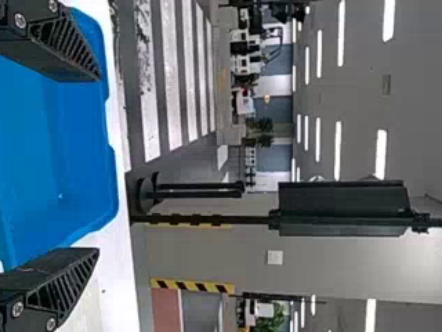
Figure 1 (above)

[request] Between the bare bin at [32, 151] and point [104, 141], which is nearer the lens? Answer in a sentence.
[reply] Weighing point [104, 141] against the bare bin at [32, 151] for camera distance, the nearer is the bare bin at [32, 151].
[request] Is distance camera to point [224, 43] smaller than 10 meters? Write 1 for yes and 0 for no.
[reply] 1
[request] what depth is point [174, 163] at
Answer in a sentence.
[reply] Point [174, 163] has a depth from the camera of 3.67 meters.
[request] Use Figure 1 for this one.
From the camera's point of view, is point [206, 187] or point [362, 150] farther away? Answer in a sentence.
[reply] Of point [362, 150] and point [206, 187], the one farther from the camera is point [362, 150].
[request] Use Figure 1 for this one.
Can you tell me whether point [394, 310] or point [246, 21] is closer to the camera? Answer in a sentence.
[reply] Between point [394, 310] and point [246, 21], the one more in the foreground is point [394, 310].
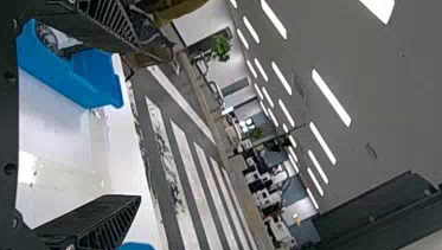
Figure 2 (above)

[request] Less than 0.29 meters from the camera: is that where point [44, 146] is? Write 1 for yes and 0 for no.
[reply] 0
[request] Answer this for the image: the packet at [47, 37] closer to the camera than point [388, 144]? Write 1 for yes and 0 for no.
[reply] 1
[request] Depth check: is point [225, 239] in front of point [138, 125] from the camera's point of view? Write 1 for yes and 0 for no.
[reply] 0
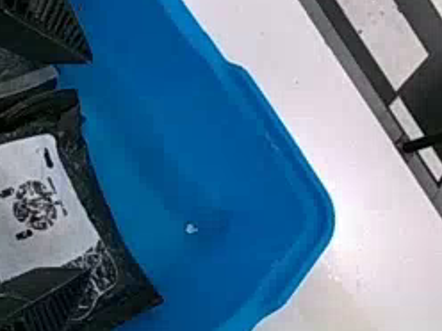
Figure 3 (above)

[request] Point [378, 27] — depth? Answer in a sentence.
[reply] Relative to the camera, point [378, 27] sits at a depth of 1.76 meters.
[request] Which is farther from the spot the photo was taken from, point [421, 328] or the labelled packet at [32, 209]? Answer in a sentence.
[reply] Of the pair point [421, 328] and the labelled packet at [32, 209], the one farther out is point [421, 328].
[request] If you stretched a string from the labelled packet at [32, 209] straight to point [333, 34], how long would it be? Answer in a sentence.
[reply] Measured in 3D, the distance from the labelled packet at [32, 209] to point [333, 34] is 1.60 meters.
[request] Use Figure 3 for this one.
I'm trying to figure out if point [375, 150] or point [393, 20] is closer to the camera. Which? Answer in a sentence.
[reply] Between point [375, 150] and point [393, 20], the one closer to the camera is point [375, 150].
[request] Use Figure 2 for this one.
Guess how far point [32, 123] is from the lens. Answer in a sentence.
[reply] Looking through the camera, point [32, 123] is about 0.44 meters away.
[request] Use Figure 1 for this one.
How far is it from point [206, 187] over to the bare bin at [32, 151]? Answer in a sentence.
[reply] The segment joining point [206, 187] and the bare bin at [32, 151] has a length of 2.46 meters.
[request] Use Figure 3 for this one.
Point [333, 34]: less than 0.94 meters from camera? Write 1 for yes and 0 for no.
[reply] 0
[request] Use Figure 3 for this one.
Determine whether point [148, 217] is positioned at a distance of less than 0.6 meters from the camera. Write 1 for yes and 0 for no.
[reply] 1
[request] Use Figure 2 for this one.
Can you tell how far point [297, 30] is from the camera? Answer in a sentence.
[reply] The depth of point [297, 30] is 4.74 meters.
